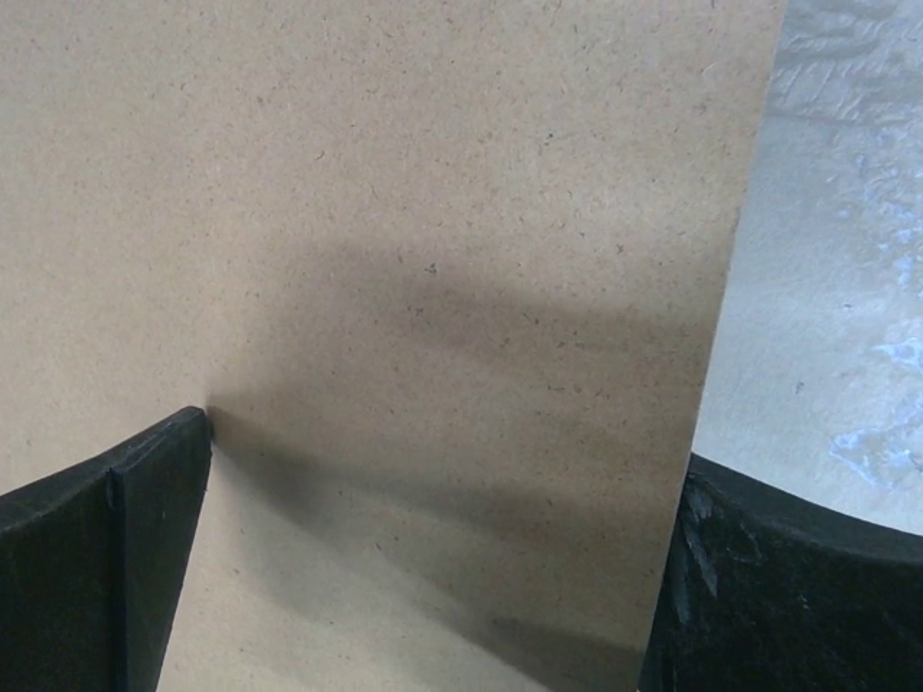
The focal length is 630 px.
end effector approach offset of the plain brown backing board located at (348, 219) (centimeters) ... 1.4
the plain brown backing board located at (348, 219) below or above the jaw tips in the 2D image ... above
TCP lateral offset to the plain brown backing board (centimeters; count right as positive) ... -0.9
